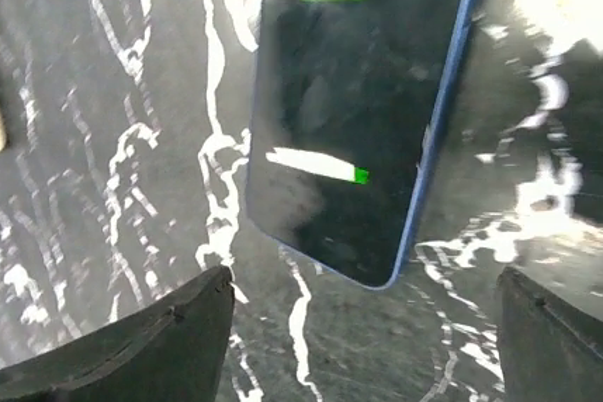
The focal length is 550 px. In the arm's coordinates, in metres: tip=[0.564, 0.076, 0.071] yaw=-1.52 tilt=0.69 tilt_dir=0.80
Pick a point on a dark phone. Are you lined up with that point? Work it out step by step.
Dark phone: pixel (361, 47)
Spot straight below the gripper: (437, 215)
Error right in the image ≈ -0.027 m
Error up in the image ≈ 0.055 m
Image right, in the arm's axes = (cos(yaw), sin(yaw)) = (cos(-1.52), sin(-1.52)) = (0.051, -0.999)
Image up, in the arm's axes = (-sin(yaw), cos(yaw)) = (0.999, 0.051)
Move = error right * image right + error up * image up = -0.027 * (0.051, -0.999) + 0.055 * (0.999, 0.051) = (0.054, 0.030) m
Target = tip + move = (0.564, 0.076) + (0.054, 0.030) = (0.618, 0.106) m
Distance to move = sqrt(0.054^2 + 0.030^2) = 0.062 m
Lined up (within 0.02 m)? 0.062 >= 0.02, so no
